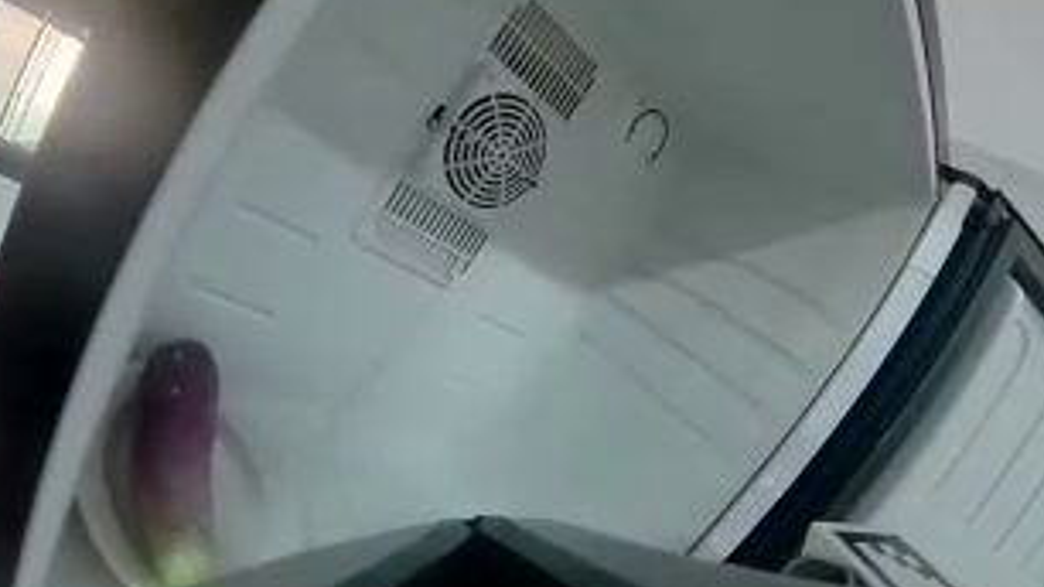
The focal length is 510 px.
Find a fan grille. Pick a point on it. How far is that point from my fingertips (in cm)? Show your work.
Where the fingertips would meet: pixel (490, 514), depth ~ 11.0 cm
Fan grille: pixel (499, 141), depth ~ 35.6 cm
Forward = object depth - fingertip depth = 35.6 - 11.0 = 24.6 cm
Right of the fingertips ~ 2.4 cm
Down from the fingertips ~ -15.0 cm
Total distance = sqrt(forward**2 + right**2 + down**2) = sqrt(24.6**2 + 2.4**2 + (-15.0)**2) = 28.9 cm
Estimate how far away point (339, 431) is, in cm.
40.0
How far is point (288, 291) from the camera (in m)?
0.34
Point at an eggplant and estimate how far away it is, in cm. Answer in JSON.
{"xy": [182, 486], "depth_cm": 25.8}
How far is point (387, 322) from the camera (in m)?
0.39
